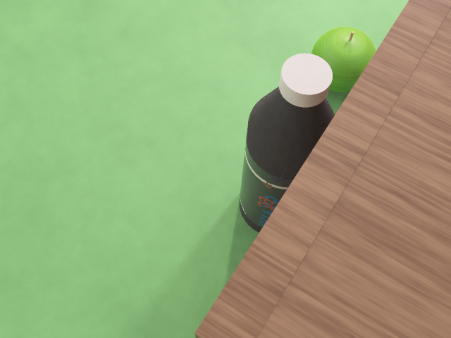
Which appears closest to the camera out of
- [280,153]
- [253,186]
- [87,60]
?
[280,153]

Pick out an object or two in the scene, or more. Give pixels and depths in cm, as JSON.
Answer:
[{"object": "bottle", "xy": [283, 134], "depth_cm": 33.3}]

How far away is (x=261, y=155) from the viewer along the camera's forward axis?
35.1 centimetres

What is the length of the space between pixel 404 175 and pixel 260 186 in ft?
0.631

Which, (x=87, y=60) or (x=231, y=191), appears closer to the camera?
(x=231, y=191)

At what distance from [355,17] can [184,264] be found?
1.097ft

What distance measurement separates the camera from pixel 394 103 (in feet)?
0.710

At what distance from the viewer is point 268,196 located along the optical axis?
39.5 centimetres

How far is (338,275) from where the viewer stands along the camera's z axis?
0.183 m

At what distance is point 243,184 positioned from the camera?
0.426 metres

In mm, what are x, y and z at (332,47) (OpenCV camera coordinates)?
(101, -114, 494)

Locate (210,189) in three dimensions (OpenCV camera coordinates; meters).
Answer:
(-0.014, 0.019, 0.485)

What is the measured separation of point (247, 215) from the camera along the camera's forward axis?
0.454 meters

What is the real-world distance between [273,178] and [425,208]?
0.177m

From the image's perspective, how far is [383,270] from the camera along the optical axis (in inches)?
7.26

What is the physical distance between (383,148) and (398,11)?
438 millimetres

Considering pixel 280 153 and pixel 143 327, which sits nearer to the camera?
pixel 280 153

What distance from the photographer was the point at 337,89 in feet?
1.682
